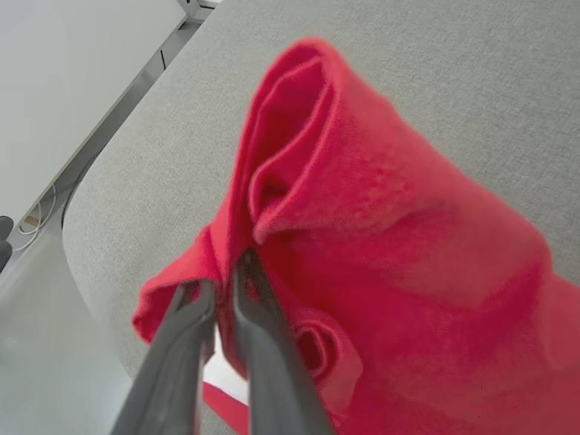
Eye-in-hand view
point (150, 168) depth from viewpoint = 37.3 centimeters
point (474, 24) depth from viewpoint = 27.7 centimeters
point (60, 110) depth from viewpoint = 80.0 centimeters
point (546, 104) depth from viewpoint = 22.9 centimeters
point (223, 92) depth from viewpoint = 36.5 centimeters
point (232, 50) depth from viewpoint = 39.5 centimeters
